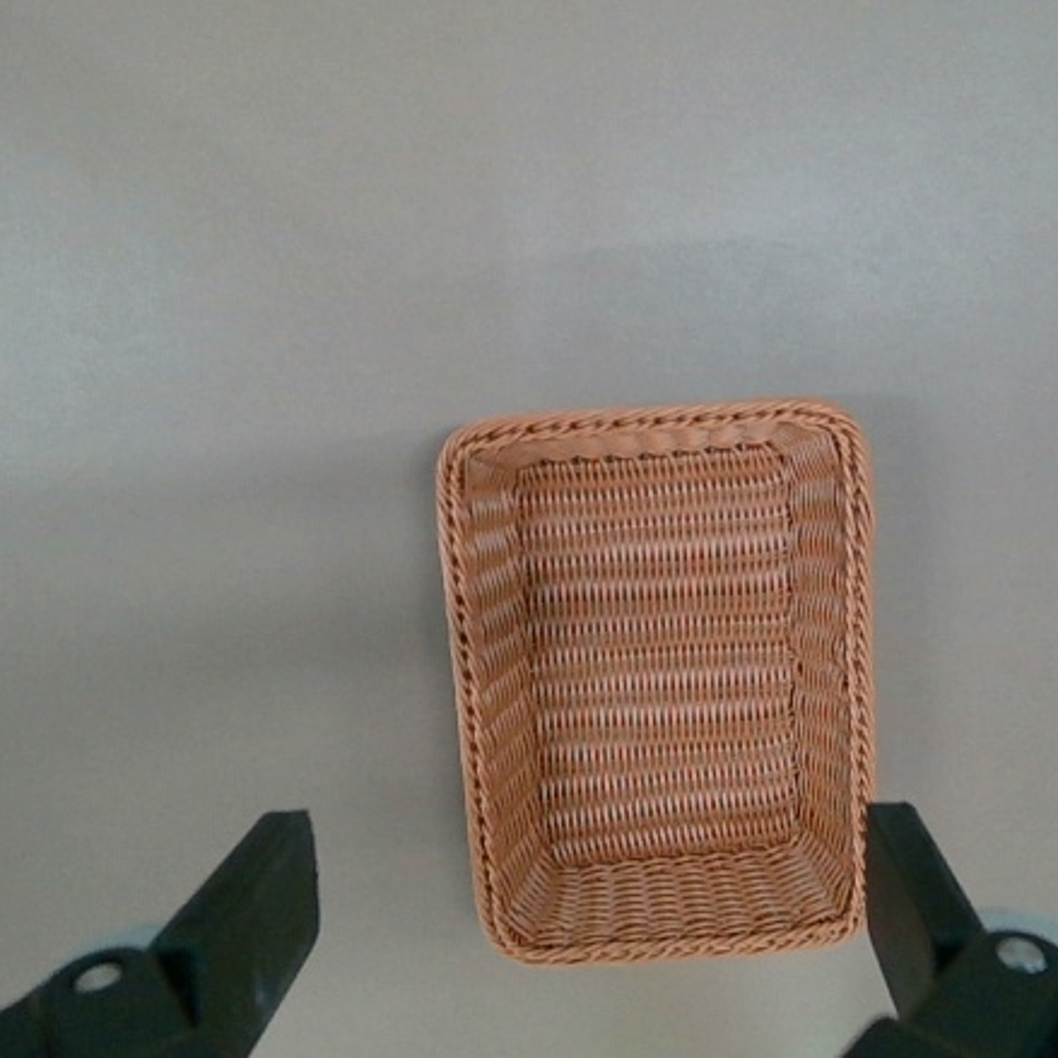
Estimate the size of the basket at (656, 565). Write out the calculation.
Actual span: about 33.1 cm
Edges: (649, 407), (681, 956)
Span in pixels = sqrt((681 - 649)^2 + (956 - 407)^2) = 550 px
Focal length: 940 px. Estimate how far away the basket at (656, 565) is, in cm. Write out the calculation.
Distance from the camera = focal length * actual span / span in pixels = 940 * 33.1 / 550 = 56.6 cm
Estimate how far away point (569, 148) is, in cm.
55.5
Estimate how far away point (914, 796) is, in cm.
62.0
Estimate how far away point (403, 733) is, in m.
0.610
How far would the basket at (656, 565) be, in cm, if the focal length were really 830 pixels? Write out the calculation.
Distance from the camera = focal length * actual span / span in pixels = 830 * 33.1 / 550 = 50.0 cm
